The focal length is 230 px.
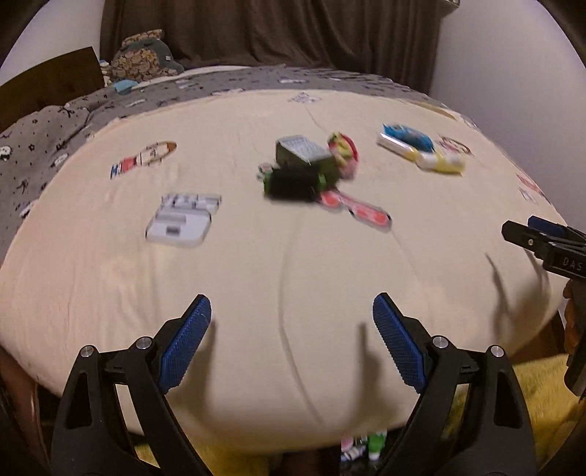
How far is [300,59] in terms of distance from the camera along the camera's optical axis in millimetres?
1130

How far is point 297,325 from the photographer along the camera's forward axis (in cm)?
13.0

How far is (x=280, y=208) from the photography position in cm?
19.6

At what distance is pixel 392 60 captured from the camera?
3.887ft

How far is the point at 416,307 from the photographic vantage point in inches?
5.38

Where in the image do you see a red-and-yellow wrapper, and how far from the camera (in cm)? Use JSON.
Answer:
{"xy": [343, 152], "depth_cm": 23.7}

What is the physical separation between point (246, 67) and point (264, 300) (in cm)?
149.6

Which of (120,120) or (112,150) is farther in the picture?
(120,120)

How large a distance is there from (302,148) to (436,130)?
0.41 metres

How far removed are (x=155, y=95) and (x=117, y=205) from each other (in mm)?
700

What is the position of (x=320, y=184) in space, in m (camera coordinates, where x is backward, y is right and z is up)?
(-0.190, 0.022, 0.044)

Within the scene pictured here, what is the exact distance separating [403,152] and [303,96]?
0.30m

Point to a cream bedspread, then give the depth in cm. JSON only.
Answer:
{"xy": [256, 278], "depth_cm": 14.9}

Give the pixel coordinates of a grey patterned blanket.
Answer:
(55, 136)

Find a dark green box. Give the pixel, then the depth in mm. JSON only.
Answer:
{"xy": [326, 170], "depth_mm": 201}

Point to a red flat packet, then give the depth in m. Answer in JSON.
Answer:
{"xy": [361, 209], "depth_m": 0.202}

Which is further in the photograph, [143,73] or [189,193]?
[143,73]

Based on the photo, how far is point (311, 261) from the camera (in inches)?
6.32

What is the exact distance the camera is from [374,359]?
0.385ft

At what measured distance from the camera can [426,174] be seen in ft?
0.86

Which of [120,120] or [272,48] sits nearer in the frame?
[120,120]

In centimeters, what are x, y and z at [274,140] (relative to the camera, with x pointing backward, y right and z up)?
(-29.2, -2.7, 13.0)

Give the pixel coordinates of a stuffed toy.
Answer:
[147,59]
